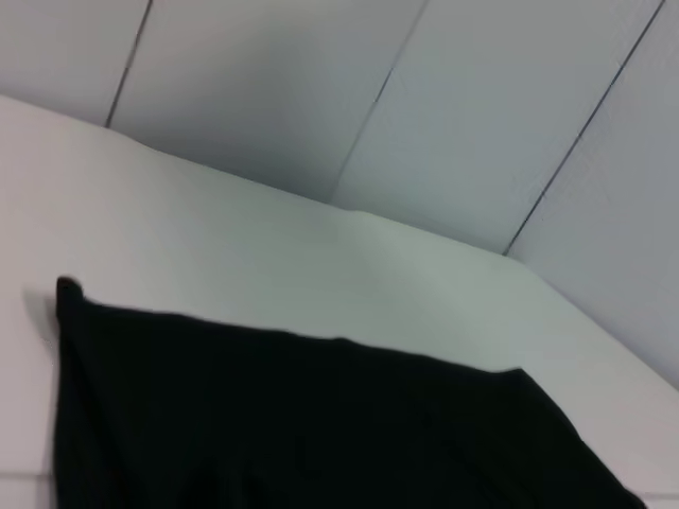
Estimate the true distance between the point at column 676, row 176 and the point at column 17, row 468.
1016 mm

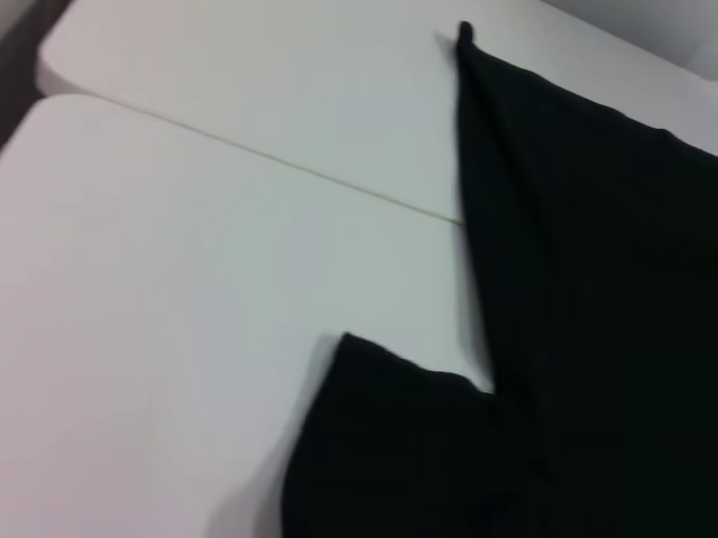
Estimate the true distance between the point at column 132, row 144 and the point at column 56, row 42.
87 mm

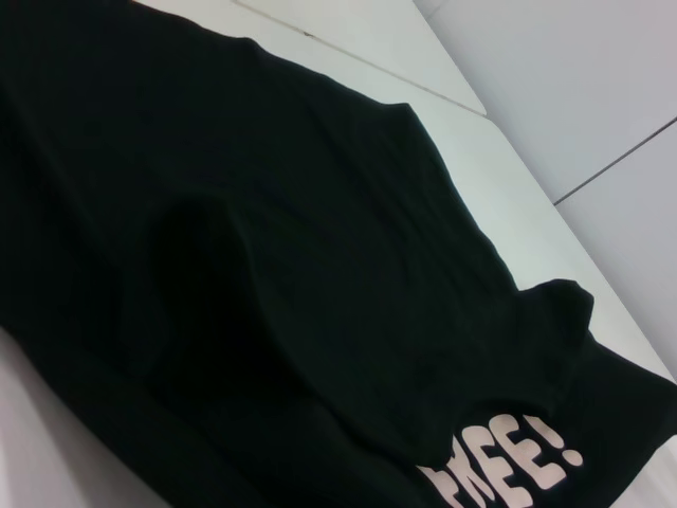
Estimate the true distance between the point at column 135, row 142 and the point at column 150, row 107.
36 mm

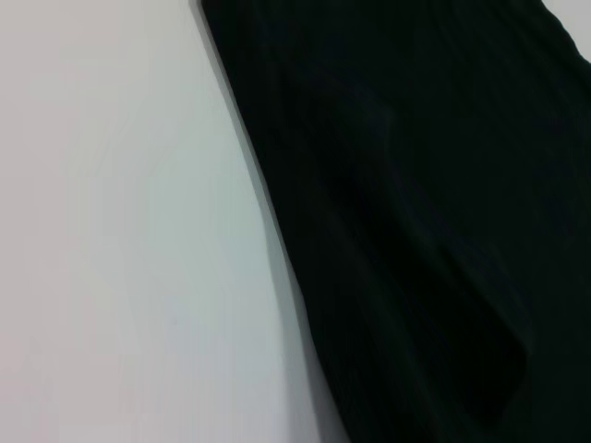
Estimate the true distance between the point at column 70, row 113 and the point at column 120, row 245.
71 mm

